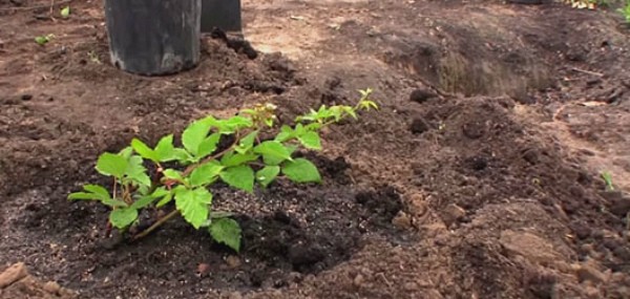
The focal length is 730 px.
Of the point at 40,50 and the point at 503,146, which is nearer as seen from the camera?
the point at 503,146

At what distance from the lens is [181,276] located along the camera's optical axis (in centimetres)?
206

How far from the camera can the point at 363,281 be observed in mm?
2043

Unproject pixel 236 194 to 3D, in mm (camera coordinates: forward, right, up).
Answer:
(2475, -266, -153)

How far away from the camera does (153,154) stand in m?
2.03

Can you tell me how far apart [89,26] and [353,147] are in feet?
7.21

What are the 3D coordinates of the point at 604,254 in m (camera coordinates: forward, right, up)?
(2.43, 0.96, -0.35)

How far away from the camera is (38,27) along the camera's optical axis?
14.5 feet

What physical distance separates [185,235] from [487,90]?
296cm

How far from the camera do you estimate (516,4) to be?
5.89m

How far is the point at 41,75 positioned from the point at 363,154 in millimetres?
1702

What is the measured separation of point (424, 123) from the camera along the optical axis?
3.30 m

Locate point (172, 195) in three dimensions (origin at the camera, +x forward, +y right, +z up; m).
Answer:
(2.06, -0.40, -0.13)

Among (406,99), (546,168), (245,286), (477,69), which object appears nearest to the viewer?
(245,286)

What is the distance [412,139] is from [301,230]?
1066mm

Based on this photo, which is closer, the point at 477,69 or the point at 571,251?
the point at 571,251

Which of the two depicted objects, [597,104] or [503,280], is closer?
[503,280]

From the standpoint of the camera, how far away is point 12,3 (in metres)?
4.92

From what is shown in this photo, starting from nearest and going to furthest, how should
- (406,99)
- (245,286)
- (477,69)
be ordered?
(245,286) < (406,99) < (477,69)

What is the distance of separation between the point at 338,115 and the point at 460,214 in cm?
56

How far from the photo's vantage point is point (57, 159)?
2.69 meters

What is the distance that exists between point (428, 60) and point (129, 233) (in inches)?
109

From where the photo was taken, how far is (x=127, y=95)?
10.9 feet
